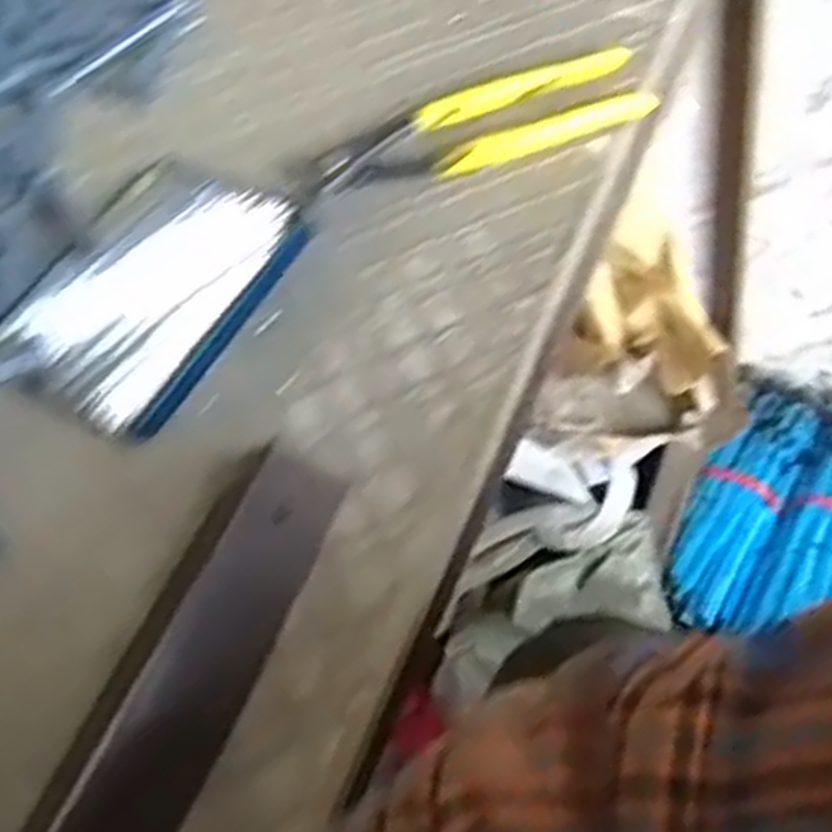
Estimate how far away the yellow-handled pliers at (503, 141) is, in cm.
53.4
